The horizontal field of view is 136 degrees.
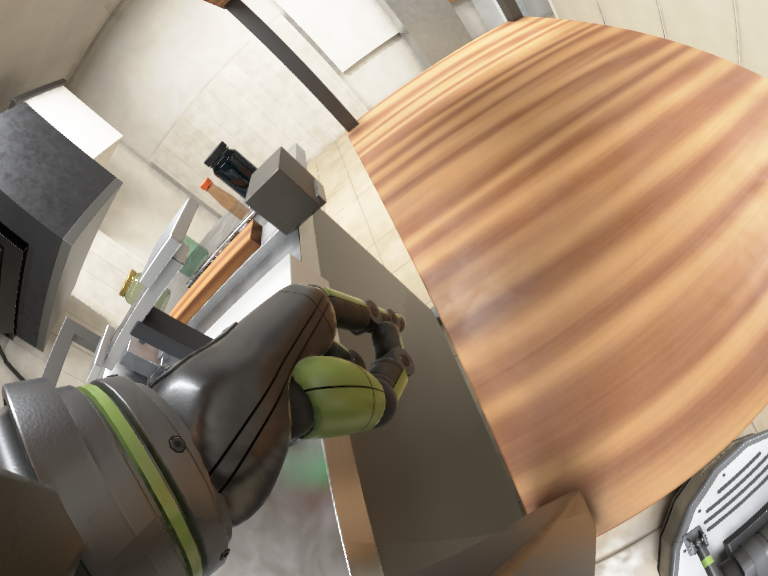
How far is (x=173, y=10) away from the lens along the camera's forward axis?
184.7 cm

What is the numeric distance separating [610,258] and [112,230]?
314.6 cm

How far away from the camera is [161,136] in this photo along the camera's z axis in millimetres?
2711

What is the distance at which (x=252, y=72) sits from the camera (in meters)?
2.547

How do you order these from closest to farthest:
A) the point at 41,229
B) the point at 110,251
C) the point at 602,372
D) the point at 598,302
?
1. the point at 602,372
2. the point at 598,302
3. the point at 41,229
4. the point at 110,251

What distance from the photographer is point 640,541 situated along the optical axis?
50.0 centimetres

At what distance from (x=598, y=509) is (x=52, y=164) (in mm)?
1834

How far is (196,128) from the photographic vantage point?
2.750 m

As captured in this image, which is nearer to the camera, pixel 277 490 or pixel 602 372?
pixel 602 372

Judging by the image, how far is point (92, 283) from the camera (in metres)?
1.664

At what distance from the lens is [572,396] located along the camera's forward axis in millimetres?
170

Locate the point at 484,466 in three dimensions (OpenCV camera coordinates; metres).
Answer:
(0.260, 0.461, 0.724)

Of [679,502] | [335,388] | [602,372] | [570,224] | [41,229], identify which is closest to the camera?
[335,388]

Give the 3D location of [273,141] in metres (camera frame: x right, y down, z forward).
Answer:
(-1.193, -1.582, 3.122)

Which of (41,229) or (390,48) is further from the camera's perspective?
(390,48)

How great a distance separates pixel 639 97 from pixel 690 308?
0.828 ft

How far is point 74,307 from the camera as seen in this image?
1450 mm

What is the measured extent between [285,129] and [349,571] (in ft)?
11.848

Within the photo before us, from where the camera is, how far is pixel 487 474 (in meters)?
0.706

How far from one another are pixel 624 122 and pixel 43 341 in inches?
88.22

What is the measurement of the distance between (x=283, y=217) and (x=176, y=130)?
3437 millimetres

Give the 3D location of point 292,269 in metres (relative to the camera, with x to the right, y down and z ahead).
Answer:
(-0.087, -0.018, 0.300)

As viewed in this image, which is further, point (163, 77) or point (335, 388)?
point (163, 77)
